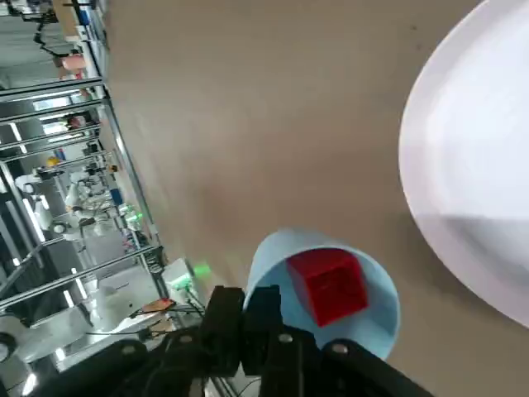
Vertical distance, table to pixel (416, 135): 1.5 cm.
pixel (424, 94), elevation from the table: 1.6 cm.
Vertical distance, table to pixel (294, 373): 17.1 cm.
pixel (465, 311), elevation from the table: 0.0 cm.
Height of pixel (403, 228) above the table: 0.0 cm.
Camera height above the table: 19.7 cm.
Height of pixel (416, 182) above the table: 1.7 cm.
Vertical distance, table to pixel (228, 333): 17.8 cm.
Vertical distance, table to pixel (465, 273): 1.9 cm.
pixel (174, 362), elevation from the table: 19.7 cm.
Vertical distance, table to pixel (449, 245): 1.6 cm.
